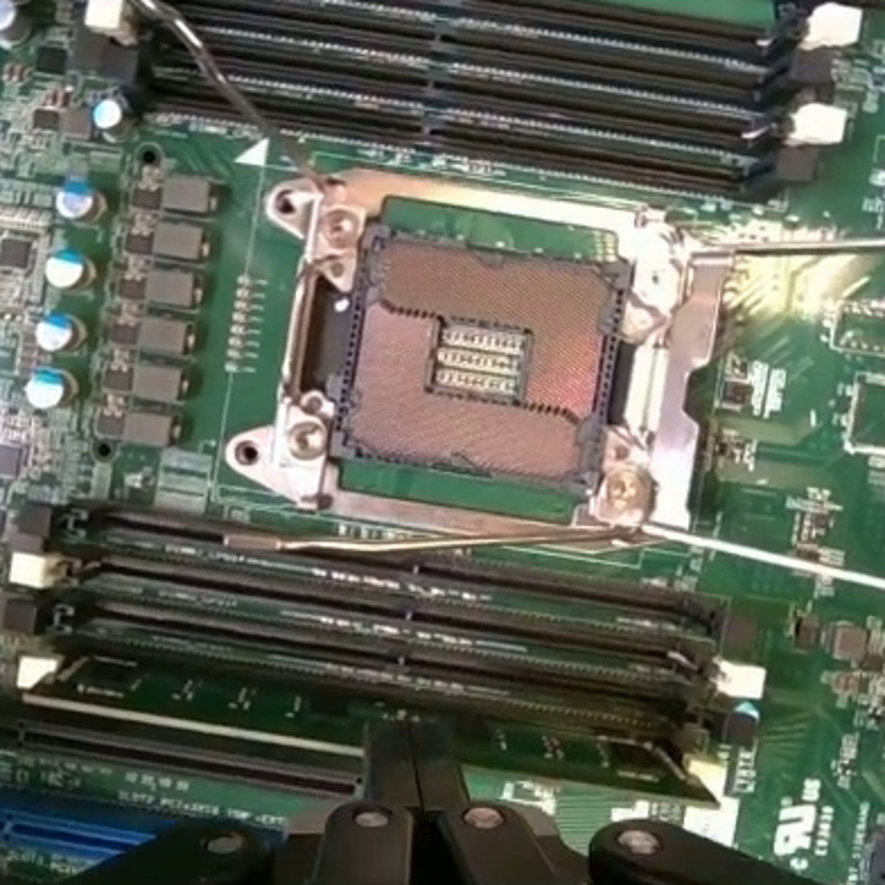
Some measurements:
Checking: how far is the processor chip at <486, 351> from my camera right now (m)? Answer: 0.198 m
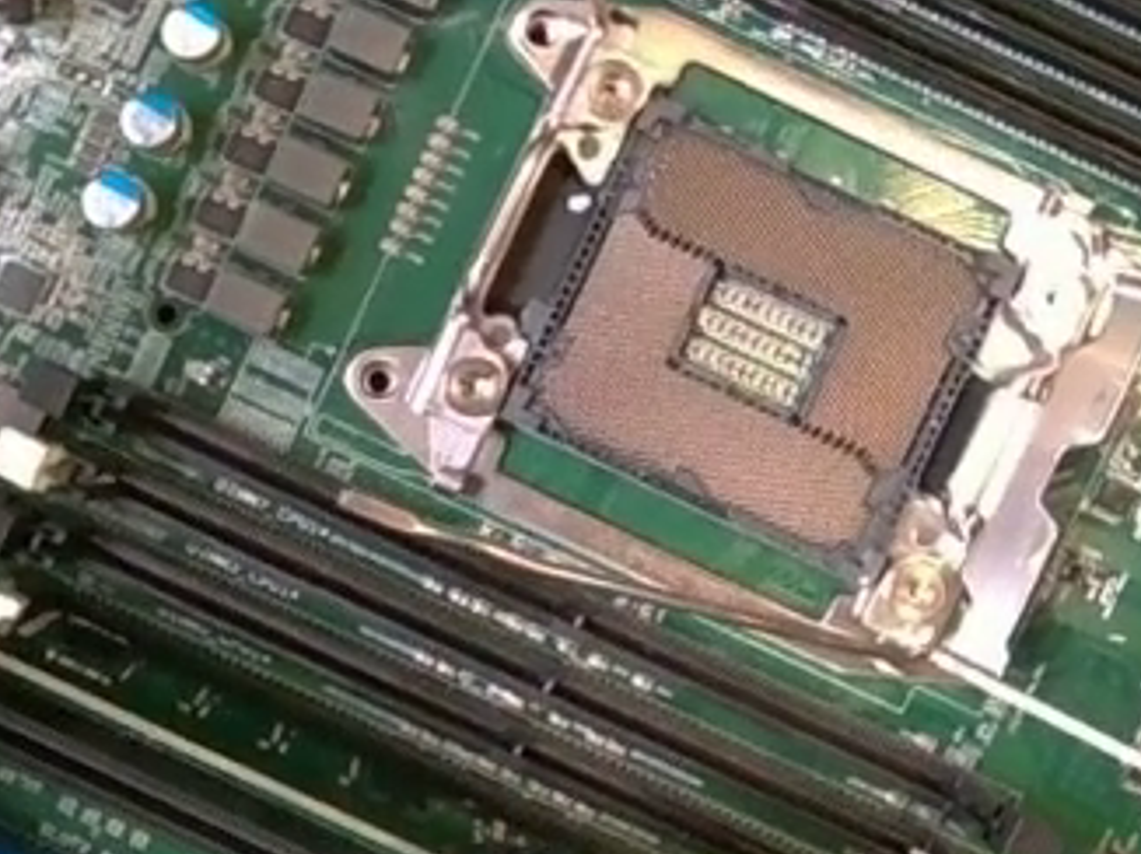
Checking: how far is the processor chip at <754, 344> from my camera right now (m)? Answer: 0.201 m
